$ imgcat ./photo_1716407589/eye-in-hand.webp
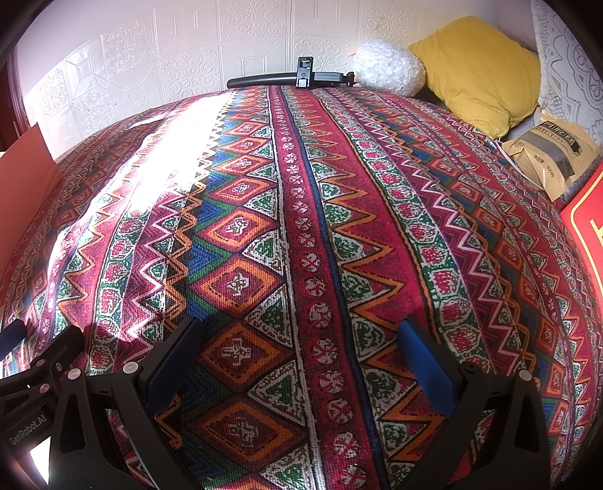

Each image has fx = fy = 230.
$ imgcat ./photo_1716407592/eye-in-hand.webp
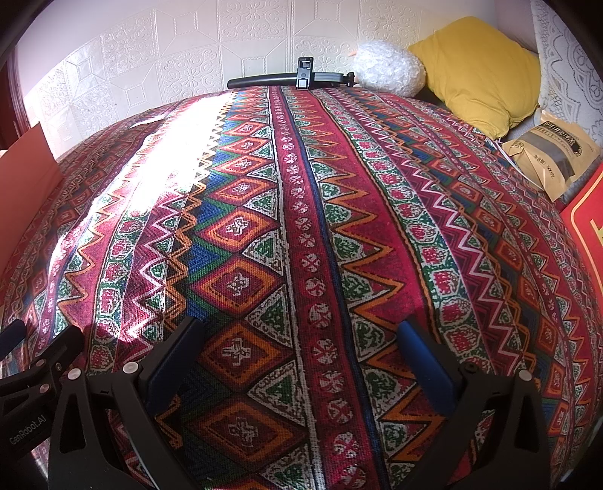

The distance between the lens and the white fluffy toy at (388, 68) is 52.3 cm.
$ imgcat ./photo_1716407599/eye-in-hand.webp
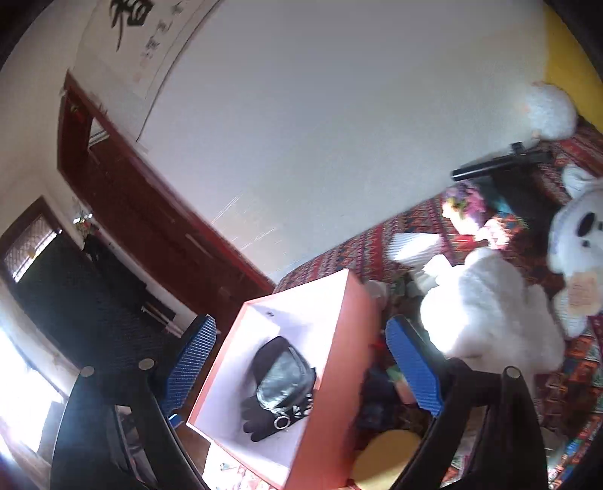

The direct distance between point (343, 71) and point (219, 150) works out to 45.1 cm.
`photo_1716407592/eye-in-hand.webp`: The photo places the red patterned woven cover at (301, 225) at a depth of 17.3 cm.
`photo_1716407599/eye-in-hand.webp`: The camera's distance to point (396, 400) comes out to 22.7 cm.
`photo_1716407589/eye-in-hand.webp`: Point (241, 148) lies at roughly 25.1 cm from the camera.
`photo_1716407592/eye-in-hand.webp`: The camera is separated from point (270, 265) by 15.1 cm.
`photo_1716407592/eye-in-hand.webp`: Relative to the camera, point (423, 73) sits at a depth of 55.1 cm.
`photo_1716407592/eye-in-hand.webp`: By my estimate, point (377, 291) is 13.9 cm from the camera.
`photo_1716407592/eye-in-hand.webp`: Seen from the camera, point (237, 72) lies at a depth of 52.5 cm.
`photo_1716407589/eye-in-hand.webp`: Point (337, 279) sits 14.5 cm from the camera.
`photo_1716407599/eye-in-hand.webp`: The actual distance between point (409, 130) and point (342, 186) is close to 26.1 cm.
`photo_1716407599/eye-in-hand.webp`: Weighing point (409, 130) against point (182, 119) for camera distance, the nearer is point (409, 130).
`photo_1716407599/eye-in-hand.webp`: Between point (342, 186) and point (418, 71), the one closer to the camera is point (418, 71).
